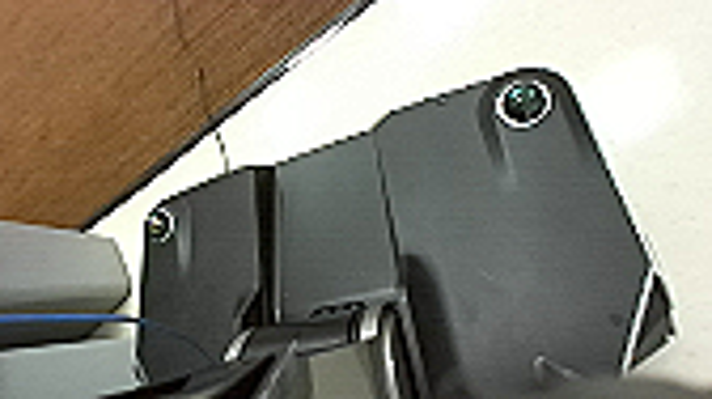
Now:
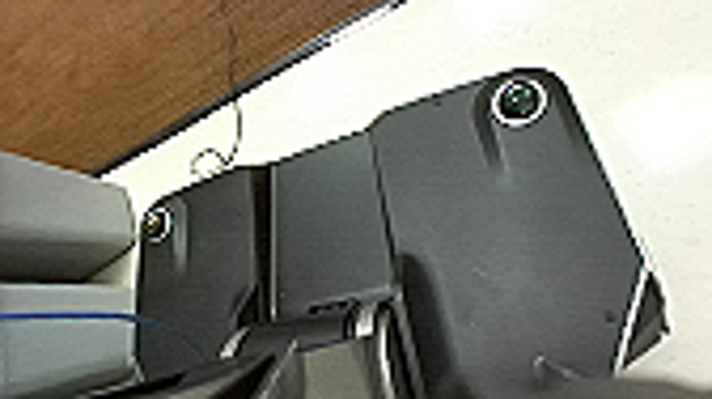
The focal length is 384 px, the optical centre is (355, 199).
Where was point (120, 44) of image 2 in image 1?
[90, 99]
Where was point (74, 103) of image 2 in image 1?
[50, 165]
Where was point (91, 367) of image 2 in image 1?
out of view
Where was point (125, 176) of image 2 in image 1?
[111, 226]
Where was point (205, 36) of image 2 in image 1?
[173, 77]
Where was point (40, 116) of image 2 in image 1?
[17, 183]
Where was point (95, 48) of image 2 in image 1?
[65, 108]
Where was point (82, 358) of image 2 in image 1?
out of view
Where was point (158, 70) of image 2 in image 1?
[131, 117]
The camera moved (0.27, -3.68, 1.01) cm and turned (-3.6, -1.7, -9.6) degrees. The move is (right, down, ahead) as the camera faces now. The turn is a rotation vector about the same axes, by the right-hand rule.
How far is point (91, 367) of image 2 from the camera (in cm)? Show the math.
In image 1: out of view, so can't triangulate
Depth by eye ≈ 75.6 cm
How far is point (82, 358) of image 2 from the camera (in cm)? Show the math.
In image 1: out of view, so can't triangulate
Depth by eye ≈ 74.8 cm
